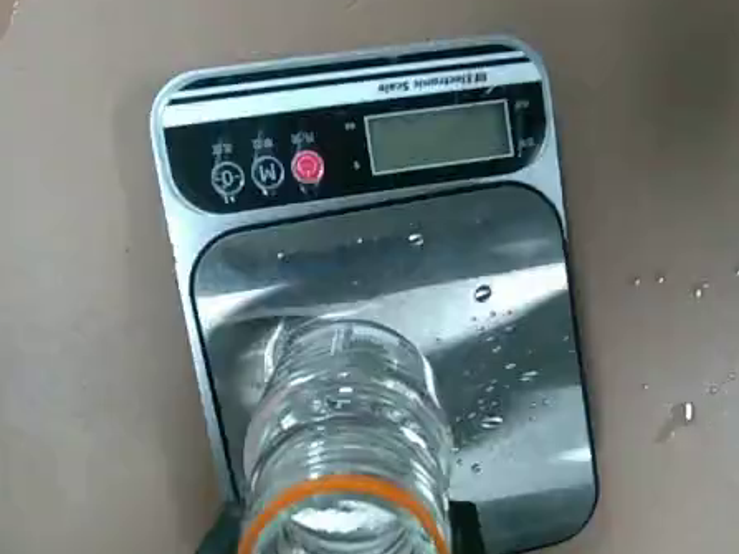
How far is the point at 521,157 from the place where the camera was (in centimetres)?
24.1

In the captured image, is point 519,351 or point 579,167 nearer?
point 519,351

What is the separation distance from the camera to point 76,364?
0.766 feet

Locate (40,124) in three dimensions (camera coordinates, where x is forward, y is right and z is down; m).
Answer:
(0.232, -0.116, -0.053)

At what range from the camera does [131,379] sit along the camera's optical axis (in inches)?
9.36

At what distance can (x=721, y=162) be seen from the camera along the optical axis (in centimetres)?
26.8

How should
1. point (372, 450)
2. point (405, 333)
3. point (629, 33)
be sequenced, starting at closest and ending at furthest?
point (372, 450), point (405, 333), point (629, 33)

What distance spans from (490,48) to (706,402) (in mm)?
176

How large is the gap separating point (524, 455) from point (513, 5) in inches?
6.83

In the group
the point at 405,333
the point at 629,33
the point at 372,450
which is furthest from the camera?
the point at 629,33

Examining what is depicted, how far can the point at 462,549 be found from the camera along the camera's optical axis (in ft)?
0.40

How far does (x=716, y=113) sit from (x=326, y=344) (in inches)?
7.79

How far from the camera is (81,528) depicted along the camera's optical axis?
0.766ft

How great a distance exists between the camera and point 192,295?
0.730ft

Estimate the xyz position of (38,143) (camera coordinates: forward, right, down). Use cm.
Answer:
(23.3, -11.7, -4.7)

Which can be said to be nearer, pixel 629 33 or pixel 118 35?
pixel 118 35

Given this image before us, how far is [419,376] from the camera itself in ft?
0.62

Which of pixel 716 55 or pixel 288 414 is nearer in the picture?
pixel 288 414

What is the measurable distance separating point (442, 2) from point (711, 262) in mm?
154

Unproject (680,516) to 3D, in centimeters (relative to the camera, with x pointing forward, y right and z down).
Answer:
(27.7, 14.0, 10.8)

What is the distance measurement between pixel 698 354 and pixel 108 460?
0.24m

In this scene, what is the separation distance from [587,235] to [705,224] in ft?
0.17

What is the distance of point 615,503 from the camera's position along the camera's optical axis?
0.27 metres
